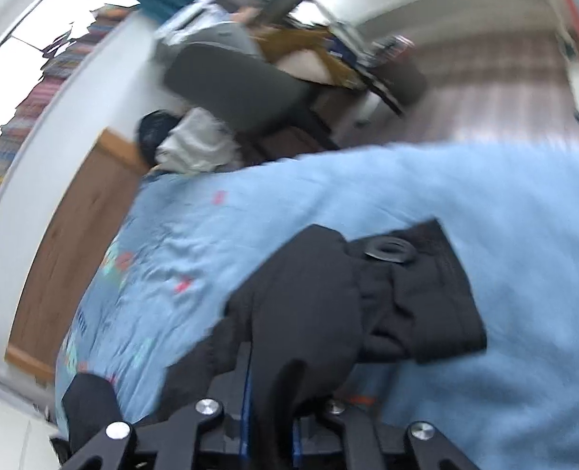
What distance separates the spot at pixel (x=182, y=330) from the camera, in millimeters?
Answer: Its depth is about 370 millimeters.
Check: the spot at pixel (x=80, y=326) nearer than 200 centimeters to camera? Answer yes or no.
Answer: Yes
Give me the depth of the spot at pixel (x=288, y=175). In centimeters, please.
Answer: Estimated at 40.5 centimeters.
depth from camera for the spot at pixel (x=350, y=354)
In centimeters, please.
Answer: Approximately 8.7 centimeters.
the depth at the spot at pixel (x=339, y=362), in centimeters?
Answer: 8.5 centimeters, roughly.
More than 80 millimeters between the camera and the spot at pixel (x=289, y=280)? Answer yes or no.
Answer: Yes
